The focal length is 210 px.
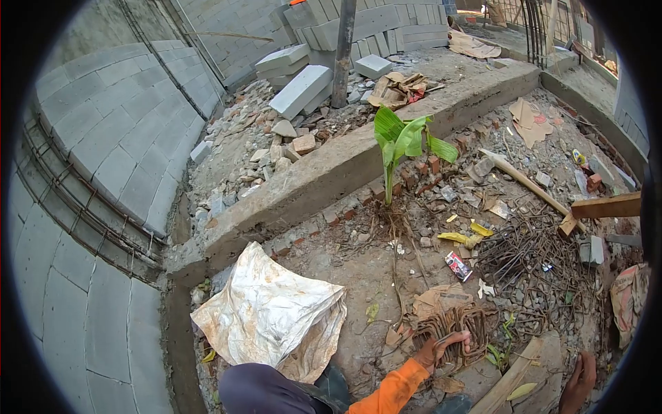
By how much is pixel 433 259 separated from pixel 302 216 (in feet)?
1.705

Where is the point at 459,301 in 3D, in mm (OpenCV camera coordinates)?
(408, 290, 557)

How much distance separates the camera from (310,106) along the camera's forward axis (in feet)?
3.425

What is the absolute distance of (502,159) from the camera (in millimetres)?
704

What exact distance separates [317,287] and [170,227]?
92.4 centimetres

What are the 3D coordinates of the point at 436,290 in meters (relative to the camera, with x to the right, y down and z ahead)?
(0.332, 0.251, 0.594)

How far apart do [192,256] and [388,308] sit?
0.818 metres

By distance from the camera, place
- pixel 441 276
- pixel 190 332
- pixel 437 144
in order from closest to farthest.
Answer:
pixel 437 144 → pixel 441 276 → pixel 190 332

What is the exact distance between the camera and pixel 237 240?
80.1 centimetres

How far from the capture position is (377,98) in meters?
0.924

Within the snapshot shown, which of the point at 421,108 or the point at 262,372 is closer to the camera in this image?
the point at 262,372

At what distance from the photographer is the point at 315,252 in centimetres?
81.4

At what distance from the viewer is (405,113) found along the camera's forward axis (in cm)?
78.1

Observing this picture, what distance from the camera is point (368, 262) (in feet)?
2.360

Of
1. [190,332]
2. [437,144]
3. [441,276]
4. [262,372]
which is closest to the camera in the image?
[262,372]

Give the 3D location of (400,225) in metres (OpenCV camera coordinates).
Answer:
(0.240, 0.046, 0.740)

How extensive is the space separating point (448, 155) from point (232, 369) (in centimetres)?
69.1

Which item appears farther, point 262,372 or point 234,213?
point 234,213

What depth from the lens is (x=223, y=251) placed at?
2.656 feet

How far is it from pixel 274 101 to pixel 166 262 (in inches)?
40.66

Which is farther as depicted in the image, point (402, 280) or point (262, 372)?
point (402, 280)

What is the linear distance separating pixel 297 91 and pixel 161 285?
3.923 ft

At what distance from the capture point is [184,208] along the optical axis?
1153 millimetres
